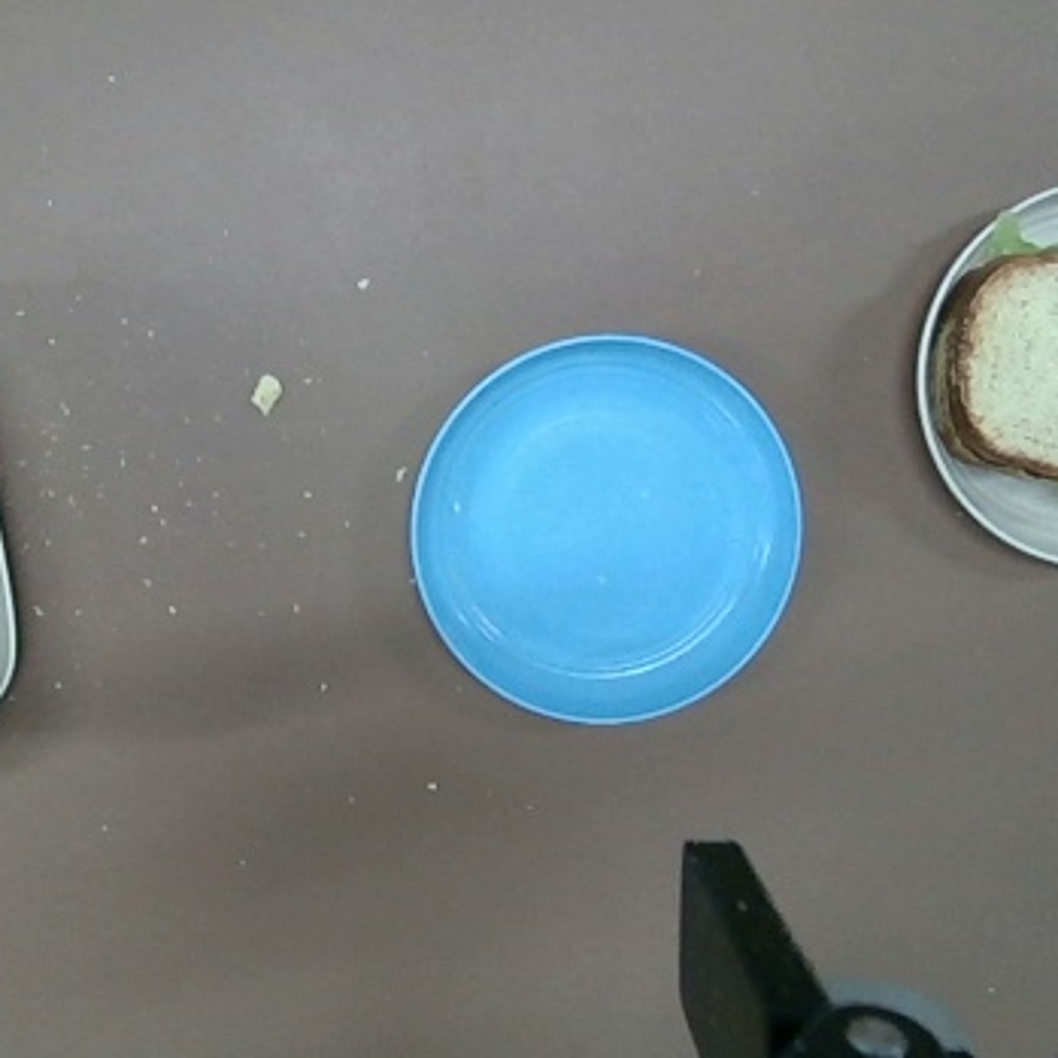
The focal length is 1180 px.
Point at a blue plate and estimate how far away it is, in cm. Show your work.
Pixel: (607, 492)
Edge pixels: (413, 530), (801, 530)
Size in the image = 801 - 413 = 388 px
Physical size ≈ 19.9 cm
Distance = focal length · physical size / size in the image = 1180 · 19.9 / 388 = 60.5 cm
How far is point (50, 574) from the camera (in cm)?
61.7
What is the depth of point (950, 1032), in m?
0.640
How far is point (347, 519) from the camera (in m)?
0.618
